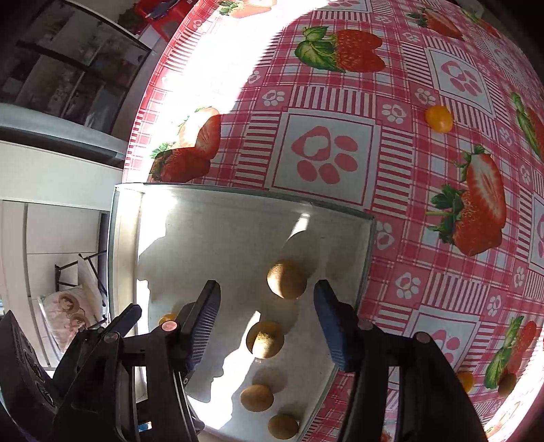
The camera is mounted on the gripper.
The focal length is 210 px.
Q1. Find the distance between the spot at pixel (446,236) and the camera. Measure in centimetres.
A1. It's about 10.6 cm away.

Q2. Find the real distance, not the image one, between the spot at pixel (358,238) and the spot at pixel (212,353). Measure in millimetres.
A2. My estimate is 148 mm.

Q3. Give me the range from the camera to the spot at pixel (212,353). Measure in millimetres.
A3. About 147 mm.

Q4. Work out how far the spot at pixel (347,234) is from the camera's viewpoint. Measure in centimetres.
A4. Approximately 12.5 cm.

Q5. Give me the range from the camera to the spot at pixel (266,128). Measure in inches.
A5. The spot at pixel (266,128) sits about 6.0 in away.

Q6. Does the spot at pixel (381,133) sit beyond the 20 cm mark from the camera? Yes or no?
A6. no

